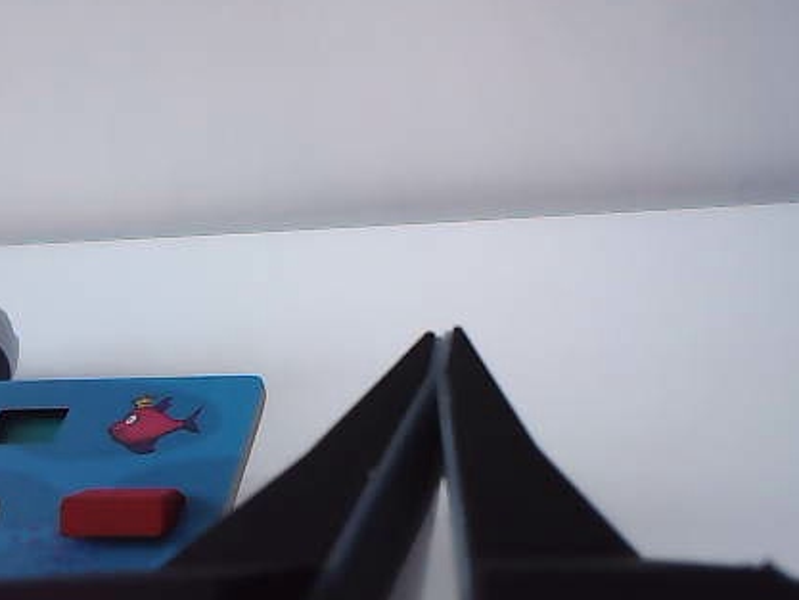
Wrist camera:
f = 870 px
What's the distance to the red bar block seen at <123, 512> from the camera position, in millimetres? The red bar block seen at <123, 512> sits about 260 mm away.
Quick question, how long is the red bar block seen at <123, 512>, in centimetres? I'd say 4 cm.
